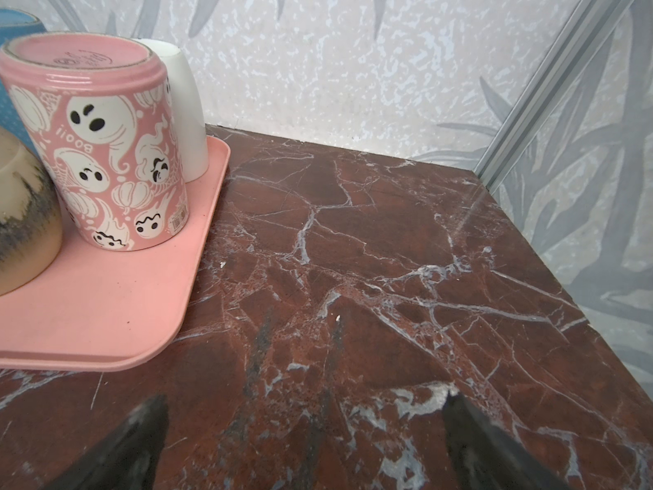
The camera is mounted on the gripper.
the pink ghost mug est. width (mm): 86
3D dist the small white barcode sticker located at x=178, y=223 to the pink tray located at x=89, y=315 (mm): 88
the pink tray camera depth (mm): 181
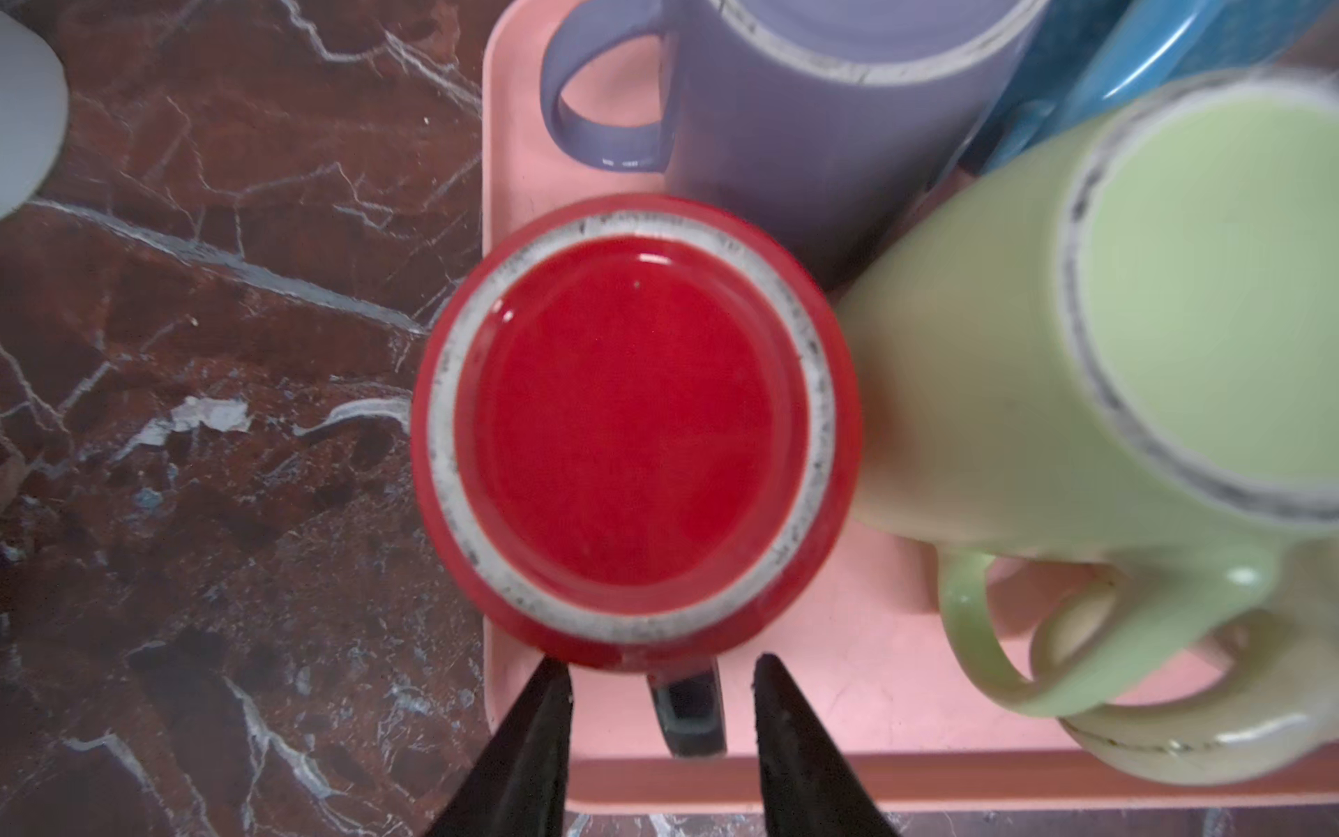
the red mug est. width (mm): 78
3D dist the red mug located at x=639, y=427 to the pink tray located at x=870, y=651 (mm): 123
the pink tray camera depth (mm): 154
